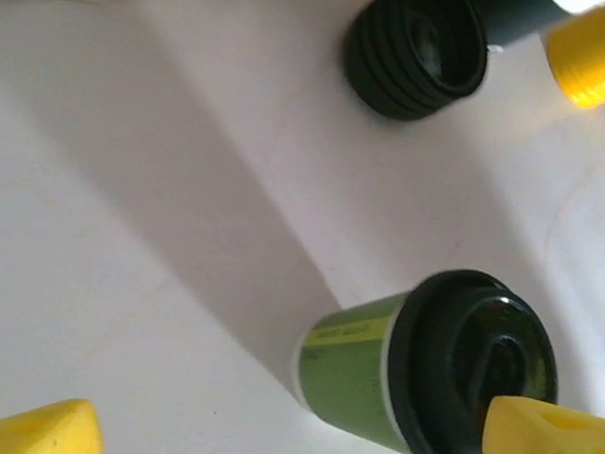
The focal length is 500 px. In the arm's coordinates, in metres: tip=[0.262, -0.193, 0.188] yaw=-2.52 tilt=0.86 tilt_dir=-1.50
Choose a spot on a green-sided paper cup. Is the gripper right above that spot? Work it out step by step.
Green-sided paper cup: at (403, 371)
Spot straight below the gripper: (101, 389)
Gap right in the picture: about 0.090 m
Gap up in the picture: about 0.008 m
Picture right, in the arm's axes = (cos(yaw), sin(yaw)) = (cos(-2.52), sin(-2.52)) = (-0.813, -0.582)
Picture up, in the arm's axes = (-sin(yaw), cos(yaw)) = (0.582, -0.813)
Move = gap right * picture right + gap up * picture up = 0.090 * (-0.813, -0.582) + 0.008 * (0.582, -0.813) = (-0.069, -0.059) m
Target = tip + move = (0.262, -0.193) + (-0.069, -0.059) = (0.193, -0.252) m
Distance to move = sqrt((-0.069)^2 + (-0.059)^2) = 0.091 m
Lined up (within 0.02 m)? 0.091 >= 0.02, so no
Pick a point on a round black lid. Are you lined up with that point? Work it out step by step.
Round black lid: at (468, 343)
Spot straight below the gripper: (101, 389)
Gap right in the picture: about 0.111 m
Gap up in the picture: about 0.018 m
Picture right, in the arm's axes = (cos(yaw), sin(yaw)) = (cos(-2.52), sin(-2.52)) = (-0.813, -0.582)
Picture up, in the arm's axes = (-sin(yaw), cos(yaw)) = (0.582, -0.813)
Move = gap right * picture right + gap up * picture up = 0.111 * (-0.813, -0.582) + 0.018 * (0.582, -0.813) = (-0.080, -0.079) m
Target = tip + move = (0.262, -0.193) + (-0.080, -0.079) = (0.182, -0.272) m
Distance to move = sqrt((-0.080)^2 + (-0.079)^2) = 0.112 m
Lined up (within 0.02 m)? 0.112 >= 0.02, so no
